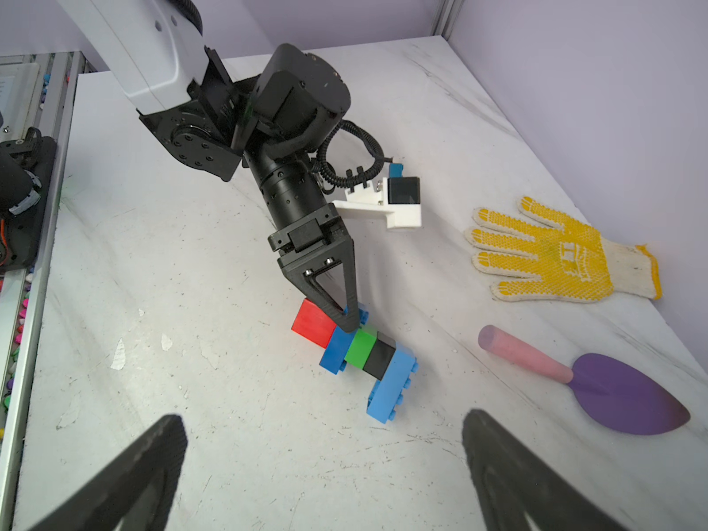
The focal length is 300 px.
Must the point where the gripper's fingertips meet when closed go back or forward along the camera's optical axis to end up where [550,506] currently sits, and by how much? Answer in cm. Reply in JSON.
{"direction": "back", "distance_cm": 2.8}

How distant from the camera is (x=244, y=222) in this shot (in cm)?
38.1

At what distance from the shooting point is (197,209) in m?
0.38

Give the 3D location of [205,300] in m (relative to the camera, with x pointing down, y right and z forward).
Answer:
(0.037, -0.172, 0.328)

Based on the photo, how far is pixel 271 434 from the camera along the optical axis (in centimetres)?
28.4

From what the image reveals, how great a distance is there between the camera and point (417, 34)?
26.34 inches

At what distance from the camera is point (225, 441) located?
0.27 meters

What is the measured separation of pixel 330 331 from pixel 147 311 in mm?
209

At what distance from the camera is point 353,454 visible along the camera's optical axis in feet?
0.95

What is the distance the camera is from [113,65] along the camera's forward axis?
7.38 inches

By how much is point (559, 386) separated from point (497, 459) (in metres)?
0.34

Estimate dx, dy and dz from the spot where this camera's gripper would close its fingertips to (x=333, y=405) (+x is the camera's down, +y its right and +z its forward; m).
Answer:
(0.084, -0.013, 0.209)

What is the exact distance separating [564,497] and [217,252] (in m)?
0.36

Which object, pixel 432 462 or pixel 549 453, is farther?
pixel 549 453

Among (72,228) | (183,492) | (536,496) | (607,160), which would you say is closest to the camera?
(536,496)

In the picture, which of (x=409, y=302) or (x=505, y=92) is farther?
(x=505, y=92)

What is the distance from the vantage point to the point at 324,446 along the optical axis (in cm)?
28.8

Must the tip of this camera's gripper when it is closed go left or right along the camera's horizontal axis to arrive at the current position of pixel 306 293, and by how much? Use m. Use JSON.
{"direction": "left", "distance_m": 0.033}

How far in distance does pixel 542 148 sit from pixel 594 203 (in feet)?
0.39

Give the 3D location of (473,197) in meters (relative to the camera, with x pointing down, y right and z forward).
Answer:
(-0.094, 0.172, 0.460)

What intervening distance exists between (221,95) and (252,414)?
27.9 centimetres

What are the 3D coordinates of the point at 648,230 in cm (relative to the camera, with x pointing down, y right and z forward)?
(-4.3, 37.9, 43.6)

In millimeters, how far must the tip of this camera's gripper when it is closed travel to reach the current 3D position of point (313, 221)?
178

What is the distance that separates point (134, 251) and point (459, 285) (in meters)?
0.40

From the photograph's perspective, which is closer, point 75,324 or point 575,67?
point 75,324

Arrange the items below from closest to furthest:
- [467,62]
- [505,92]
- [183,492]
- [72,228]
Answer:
1. [183,492]
2. [72,228]
3. [505,92]
4. [467,62]

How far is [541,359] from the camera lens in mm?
340
